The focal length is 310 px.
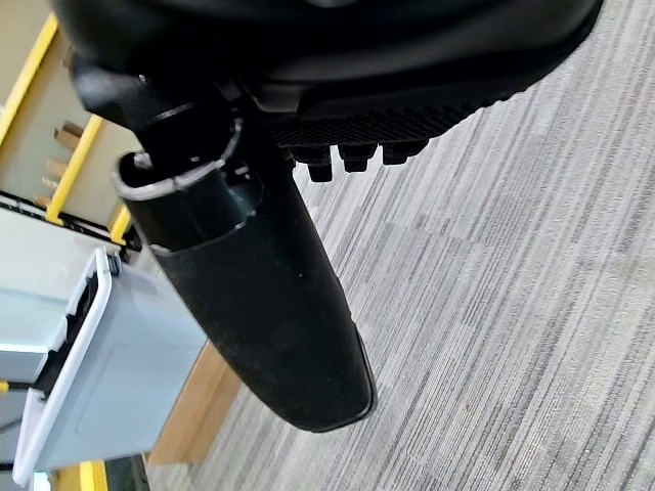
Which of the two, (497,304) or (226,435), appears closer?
(497,304)

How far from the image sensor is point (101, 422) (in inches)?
29.86

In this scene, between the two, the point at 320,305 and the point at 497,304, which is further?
the point at 497,304

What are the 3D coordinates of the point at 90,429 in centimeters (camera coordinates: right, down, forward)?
(-56.7, 43.0, 74.5)

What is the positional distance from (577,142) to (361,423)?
0.68 meters

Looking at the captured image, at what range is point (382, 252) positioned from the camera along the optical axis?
2.540 ft

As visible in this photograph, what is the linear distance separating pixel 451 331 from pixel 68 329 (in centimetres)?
104.3

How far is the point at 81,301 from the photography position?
932 mm

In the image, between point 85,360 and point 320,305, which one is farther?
point 85,360

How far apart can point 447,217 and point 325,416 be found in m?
0.67

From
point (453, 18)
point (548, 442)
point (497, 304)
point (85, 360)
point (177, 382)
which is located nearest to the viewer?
point (453, 18)

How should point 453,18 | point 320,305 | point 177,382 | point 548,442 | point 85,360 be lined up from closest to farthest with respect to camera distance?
point 453,18, point 320,305, point 548,442, point 85,360, point 177,382

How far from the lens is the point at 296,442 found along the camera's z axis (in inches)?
29.78

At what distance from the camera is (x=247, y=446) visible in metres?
0.87

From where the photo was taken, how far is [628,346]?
1.373ft

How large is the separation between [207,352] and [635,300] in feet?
3.06

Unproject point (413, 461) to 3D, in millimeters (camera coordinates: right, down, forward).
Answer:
(165, 384, 561)

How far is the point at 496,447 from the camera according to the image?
1.591 feet

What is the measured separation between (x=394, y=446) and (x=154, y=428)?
26.58 inches

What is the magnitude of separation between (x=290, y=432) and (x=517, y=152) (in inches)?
32.41

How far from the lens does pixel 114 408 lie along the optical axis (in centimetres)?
76.8

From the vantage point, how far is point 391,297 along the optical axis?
2.329 ft

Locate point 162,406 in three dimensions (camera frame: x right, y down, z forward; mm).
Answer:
(-449, 427, 855)
